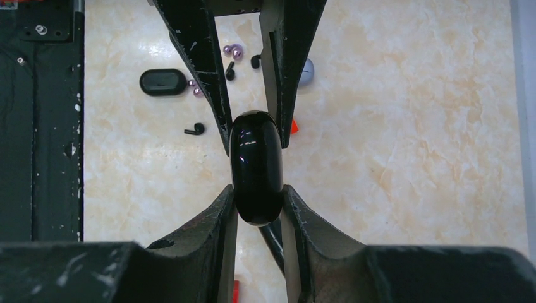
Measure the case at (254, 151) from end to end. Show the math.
Real span ≈ 5.1 cm
Endpoints: (252, 110), (259, 226)
Span in the image = √((259 - 252)² + (226 - 110)²) = 116 px
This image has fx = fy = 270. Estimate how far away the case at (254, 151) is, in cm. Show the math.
Depth = focal length × real span / span in the image = 270 × 5.1 / 116 = 11.9 cm
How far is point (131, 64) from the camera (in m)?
0.411
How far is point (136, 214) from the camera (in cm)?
40.1
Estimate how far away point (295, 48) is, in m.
0.116
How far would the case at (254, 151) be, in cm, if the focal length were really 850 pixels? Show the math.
Depth = focal length × real span / span in the image = 850 × 5.1 / 116 = 37.4 cm
